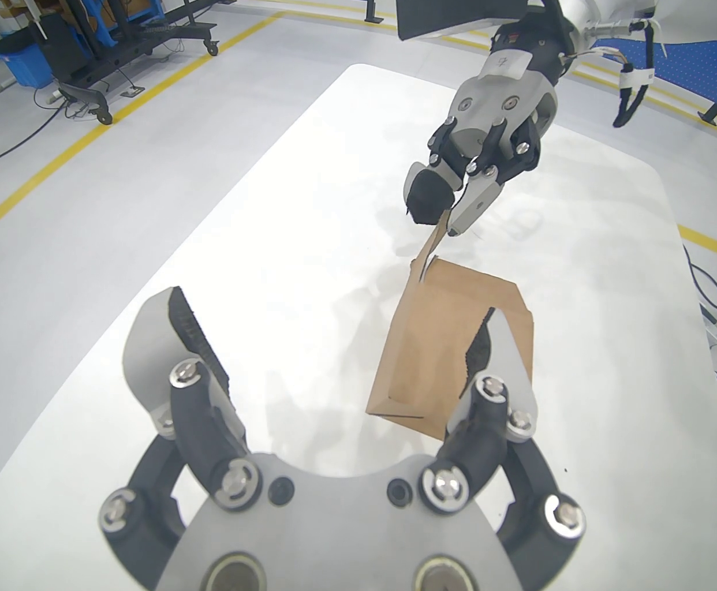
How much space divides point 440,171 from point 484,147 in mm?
38

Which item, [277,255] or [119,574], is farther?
[277,255]

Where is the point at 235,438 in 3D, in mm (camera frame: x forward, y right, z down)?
(68, -32, 37)

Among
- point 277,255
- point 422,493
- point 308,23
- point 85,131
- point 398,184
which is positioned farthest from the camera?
point 308,23

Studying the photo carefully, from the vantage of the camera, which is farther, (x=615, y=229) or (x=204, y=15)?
(x=204, y=15)

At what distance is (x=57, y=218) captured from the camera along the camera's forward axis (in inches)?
40.70

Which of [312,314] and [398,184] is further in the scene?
[398,184]

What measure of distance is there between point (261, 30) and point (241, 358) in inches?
118.71

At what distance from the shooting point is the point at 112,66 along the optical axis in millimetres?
1452

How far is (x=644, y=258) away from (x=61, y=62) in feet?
8.267

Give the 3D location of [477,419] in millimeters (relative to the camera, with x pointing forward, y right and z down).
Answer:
(76, 33, 34)

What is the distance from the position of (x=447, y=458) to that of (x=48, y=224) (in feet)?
5.479

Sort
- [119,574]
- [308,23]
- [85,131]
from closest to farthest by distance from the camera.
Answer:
[119,574] → [85,131] → [308,23]

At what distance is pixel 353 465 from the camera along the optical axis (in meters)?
0.199

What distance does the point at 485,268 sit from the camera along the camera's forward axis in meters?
0.310

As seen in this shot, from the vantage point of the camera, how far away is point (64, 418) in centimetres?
18.7

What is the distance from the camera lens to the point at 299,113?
4.953 feet

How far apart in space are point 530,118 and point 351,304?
199 millimetres

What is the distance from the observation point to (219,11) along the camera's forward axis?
237.1 centimetres

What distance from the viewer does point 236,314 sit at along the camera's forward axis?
0.813 feet

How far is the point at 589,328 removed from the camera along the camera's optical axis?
288mm

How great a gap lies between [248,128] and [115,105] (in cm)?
91.6

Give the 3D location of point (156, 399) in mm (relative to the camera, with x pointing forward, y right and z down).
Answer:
(70, -55, 29)
